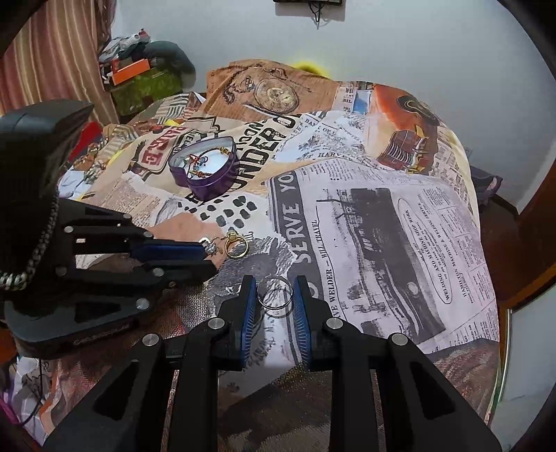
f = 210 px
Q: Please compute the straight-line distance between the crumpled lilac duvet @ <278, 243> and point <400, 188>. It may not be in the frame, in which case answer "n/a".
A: n/a
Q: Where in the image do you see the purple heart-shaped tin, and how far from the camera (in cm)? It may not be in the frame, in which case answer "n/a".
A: <209, 183>, 24.4 cm
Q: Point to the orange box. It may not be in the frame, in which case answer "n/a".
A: <130, 71>
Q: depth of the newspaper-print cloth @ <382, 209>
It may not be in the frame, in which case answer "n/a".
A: 20.9 cm
